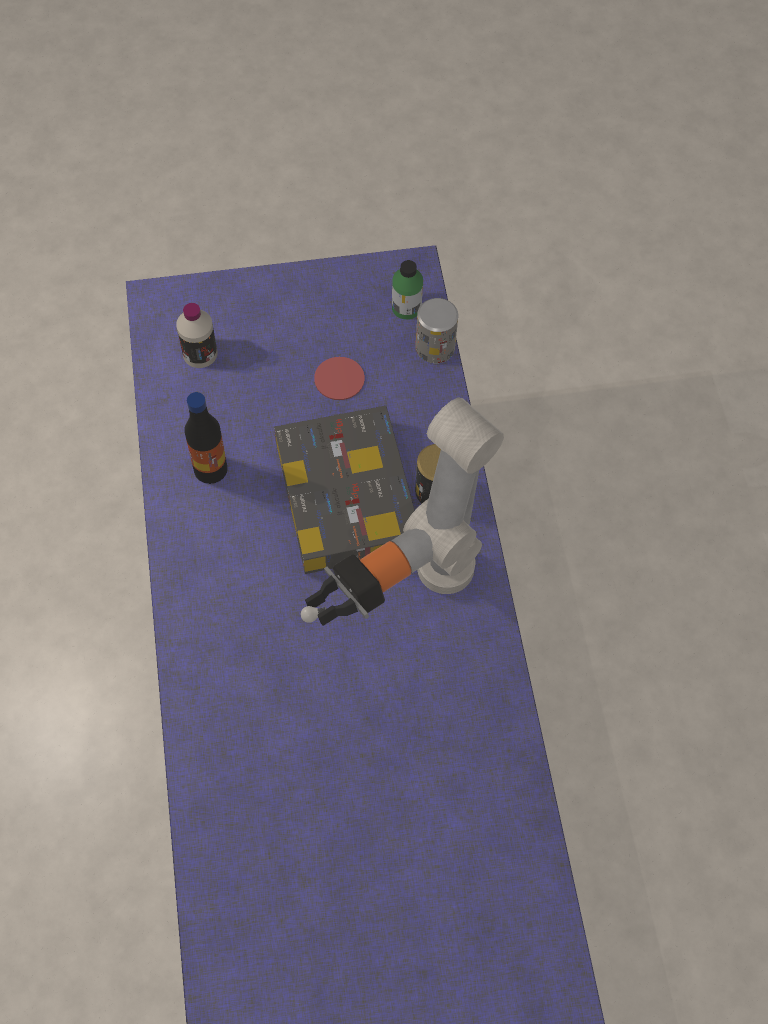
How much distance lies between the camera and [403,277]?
2.414m

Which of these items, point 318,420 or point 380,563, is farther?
point 318,420

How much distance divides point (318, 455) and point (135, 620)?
0.830 meters

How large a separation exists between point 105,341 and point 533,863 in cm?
180.2

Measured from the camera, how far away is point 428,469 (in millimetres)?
2230

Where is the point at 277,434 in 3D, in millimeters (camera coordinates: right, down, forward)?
(-187, -136, 2317)

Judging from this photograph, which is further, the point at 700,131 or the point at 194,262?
the point at 700,131

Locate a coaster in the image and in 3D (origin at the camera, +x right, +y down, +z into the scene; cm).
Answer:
(339, 378), at (-8.2, -24.6, 243.6)

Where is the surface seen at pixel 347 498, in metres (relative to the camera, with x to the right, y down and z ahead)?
(-0.062, -0.023, 2.261)

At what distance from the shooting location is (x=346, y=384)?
2430mm

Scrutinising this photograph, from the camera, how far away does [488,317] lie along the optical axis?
3304mm

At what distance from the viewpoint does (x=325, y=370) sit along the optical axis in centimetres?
244.4

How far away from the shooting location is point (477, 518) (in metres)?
2.312

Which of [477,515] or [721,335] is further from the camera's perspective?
[721,335]

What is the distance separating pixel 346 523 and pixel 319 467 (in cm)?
11.8

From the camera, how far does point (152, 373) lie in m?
2.441

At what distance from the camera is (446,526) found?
6.333 feet

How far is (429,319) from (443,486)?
0.566 meters
